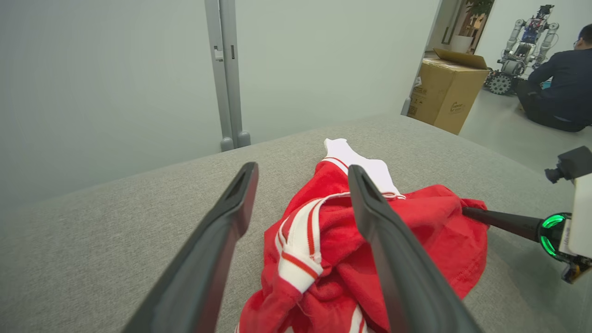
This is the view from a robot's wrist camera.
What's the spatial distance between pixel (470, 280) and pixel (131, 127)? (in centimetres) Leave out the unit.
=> 63.6
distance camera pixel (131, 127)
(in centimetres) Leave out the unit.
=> 49.8
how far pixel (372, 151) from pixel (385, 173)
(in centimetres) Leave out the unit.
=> 8.4
